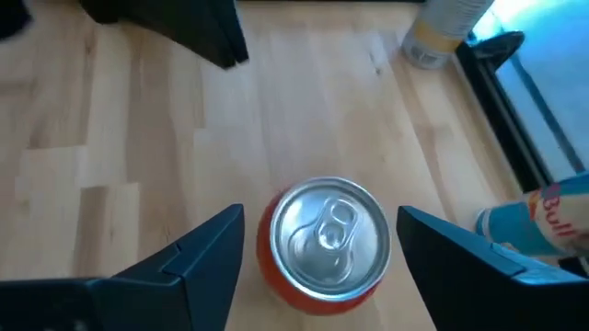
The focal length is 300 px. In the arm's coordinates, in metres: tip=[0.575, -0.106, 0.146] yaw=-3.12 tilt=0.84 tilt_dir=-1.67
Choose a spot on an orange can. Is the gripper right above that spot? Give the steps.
Orange can: pixel (324, 236)
Where the gripper would land: (318, 233)
Gap right in the image ≈ 0.002 m
Gap up in the image ≈ -0.001 m
Image right, in the arm's axes = (cos(yaw), sin(yaw)) = (cos(-3.12), sin(-3.12)) = (-1.000, -0.022)
Image up, in the arm's axes = (-sin(yaw), cos(yaw)) = (0.022, -1.000)
Move = gap right × image right + gap up × image up = 0.002 × (-1.000, -0.022) + (-0.001) × (0.022, -1.000) = (-0.002, 0.001) m
New position = tip + move = (0.575, -0.106) + (-0.002, 0.001) = (0.573, -0.105) m
Distance to move = √((-0.002)² + 0.001²) = 0.002 m
Lined up (within 0.02 m)? 0.002 < 0.02, so yes
